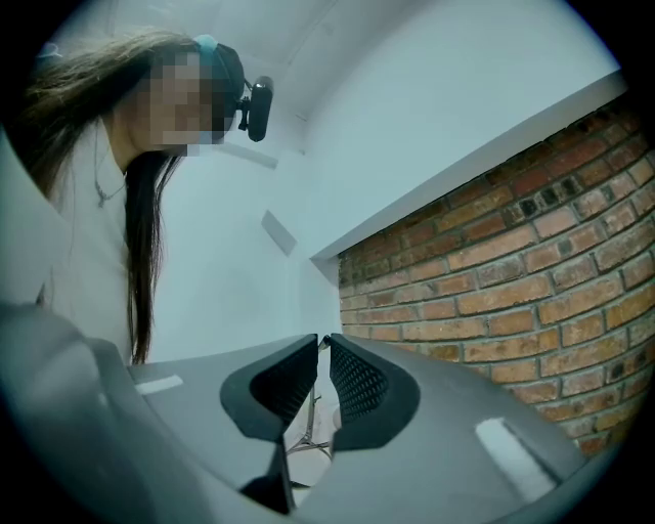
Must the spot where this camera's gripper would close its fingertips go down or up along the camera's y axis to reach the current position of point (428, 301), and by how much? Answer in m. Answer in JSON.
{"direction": "down", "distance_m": 0.067}

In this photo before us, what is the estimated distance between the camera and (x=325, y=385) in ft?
1.85

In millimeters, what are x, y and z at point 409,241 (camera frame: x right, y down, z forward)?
(277, -65, 484)

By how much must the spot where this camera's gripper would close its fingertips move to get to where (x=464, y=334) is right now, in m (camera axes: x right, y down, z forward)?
(0.350, 0.133, 0.185)

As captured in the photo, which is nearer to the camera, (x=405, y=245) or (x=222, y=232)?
(x=405, y=245)

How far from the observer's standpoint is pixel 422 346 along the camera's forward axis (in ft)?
1.22

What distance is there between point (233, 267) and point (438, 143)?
81.6 centimetres

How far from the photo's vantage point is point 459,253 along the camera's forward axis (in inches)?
13.65

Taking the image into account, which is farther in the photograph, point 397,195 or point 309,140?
point 309,140

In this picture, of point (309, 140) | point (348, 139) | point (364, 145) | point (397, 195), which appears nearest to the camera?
point (397, 195)

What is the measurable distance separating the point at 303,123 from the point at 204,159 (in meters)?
1.03

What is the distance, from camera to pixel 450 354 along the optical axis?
0.30m

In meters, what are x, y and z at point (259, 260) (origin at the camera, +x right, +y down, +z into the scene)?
(-0.311, 0.001, 0.667)

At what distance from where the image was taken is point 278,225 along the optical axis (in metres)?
0.74

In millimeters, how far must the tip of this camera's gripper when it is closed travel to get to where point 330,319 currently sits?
614

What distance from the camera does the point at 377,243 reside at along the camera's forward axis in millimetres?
603

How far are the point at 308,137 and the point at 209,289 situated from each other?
1275 mm

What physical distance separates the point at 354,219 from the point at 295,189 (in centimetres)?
53.9

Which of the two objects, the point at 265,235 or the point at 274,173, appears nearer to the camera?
the point at 265,235

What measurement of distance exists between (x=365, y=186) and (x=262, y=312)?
2.044ft

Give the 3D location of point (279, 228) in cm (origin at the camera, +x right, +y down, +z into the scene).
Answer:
(-23.9, -15.7, 74.2)

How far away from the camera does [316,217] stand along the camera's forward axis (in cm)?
70.6

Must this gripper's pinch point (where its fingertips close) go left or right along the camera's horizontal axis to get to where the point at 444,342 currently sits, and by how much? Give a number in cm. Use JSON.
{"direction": "right", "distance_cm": 31.9}

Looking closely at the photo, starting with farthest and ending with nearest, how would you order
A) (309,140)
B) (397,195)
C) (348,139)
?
1. (309,140)
2. (348,139)
3. (397,195)

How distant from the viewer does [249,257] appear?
0.65 meters

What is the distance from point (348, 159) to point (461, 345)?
73.8 cm

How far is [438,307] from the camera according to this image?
0.37m
